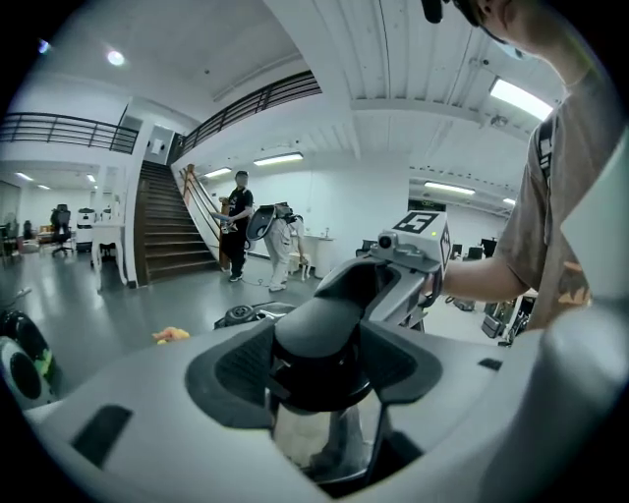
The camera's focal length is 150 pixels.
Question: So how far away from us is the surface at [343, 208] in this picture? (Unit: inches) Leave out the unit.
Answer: 110.3

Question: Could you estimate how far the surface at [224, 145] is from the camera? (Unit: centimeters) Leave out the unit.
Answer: 252.3

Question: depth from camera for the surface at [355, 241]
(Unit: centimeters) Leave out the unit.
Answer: 276.5

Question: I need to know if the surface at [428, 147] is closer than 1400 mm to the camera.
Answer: No.

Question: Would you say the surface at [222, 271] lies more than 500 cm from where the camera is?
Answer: No.

